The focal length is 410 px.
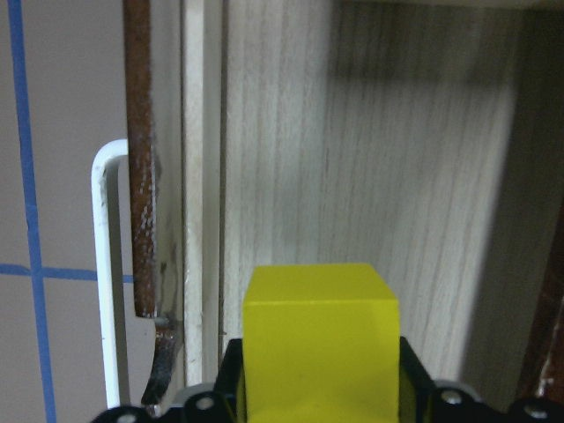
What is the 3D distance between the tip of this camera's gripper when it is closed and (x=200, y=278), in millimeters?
64

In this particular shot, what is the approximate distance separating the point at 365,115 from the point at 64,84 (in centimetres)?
24.8

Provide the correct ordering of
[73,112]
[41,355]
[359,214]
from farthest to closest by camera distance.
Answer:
[41,355] → [73,112] → [359,214]

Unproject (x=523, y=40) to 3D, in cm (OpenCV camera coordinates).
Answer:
(11.4, -8.2, 19.5)

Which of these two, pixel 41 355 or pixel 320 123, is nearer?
pixel 320 123

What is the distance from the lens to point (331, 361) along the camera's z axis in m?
0.130

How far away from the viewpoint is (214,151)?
0.638 ft

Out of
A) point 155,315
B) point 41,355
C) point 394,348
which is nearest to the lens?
point 394,348

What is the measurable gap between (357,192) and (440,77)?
0.069 m

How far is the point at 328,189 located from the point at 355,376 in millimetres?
106

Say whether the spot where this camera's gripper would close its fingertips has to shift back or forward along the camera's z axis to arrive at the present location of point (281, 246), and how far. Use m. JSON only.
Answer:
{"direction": "forward", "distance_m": 0.063}

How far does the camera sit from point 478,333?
23.6 cm

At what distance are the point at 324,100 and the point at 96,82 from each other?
0.209 meters

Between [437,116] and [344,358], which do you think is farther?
[437,116]

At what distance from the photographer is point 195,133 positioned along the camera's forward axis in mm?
170

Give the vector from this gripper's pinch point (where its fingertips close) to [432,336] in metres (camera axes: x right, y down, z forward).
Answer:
(0.073, 0.014, 0.076)

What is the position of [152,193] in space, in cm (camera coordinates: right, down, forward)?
(-4.7, -0.7, 14.7)

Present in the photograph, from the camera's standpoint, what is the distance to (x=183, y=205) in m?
0.177

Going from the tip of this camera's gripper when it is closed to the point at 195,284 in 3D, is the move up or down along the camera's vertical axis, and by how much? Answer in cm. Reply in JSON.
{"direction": "up", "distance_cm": 2.5}

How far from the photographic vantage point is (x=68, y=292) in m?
0.367

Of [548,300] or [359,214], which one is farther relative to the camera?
[359,214]

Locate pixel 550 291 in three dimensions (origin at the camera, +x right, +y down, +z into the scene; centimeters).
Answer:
(9.1, 2.7, 14.0)

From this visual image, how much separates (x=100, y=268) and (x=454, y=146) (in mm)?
186

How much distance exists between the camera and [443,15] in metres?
0.193

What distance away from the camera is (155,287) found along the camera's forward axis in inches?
6.18

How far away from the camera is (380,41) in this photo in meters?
0.196

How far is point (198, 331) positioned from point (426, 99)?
15.8 cm
